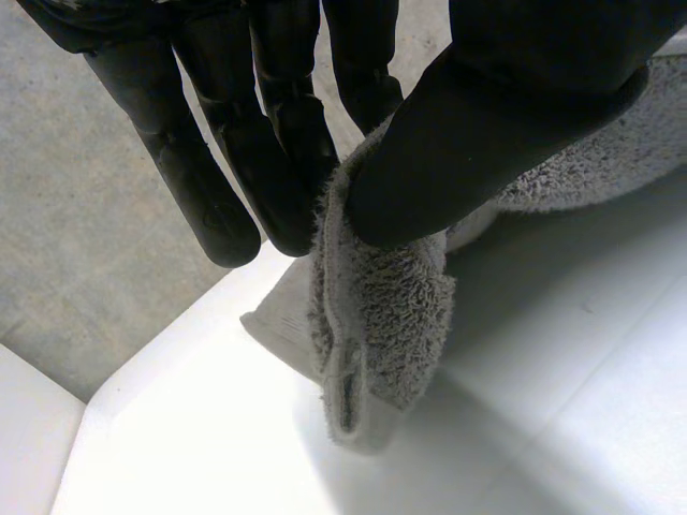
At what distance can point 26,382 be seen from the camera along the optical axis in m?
0.531

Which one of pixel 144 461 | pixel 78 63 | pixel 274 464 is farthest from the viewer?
pixel 78 63

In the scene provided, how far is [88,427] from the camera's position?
1.743 ft

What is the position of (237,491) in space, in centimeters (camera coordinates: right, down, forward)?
(-7.6, 16.4, 29.7)

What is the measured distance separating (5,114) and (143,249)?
22.7cm

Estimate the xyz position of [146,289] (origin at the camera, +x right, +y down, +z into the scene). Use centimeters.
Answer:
(-29.3, 4.2, 62.0)

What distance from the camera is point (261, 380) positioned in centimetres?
39.0

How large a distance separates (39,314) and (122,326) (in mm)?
105

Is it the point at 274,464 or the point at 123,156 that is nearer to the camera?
the point at 274,464

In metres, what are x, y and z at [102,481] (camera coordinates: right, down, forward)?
(-0.236, 0.215, 0.408)

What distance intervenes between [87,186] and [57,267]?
0.119m

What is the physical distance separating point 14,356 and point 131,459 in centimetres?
27.4

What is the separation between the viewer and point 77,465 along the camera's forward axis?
463 mm

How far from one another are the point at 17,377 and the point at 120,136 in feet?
1.103

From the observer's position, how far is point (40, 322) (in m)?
0.576

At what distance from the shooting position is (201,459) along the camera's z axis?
354mm

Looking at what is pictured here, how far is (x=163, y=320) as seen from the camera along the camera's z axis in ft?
2.093

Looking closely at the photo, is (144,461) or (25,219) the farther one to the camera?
(25,219)

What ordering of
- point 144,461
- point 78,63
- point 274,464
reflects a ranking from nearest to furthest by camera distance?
point 274,464 → point 144,461 → point 78,63

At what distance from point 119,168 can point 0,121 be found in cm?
13.7

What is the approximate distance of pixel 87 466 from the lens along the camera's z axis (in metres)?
0.448

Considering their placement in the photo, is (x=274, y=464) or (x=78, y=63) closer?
(x=274, y=464)

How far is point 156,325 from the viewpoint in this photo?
0.636 metres
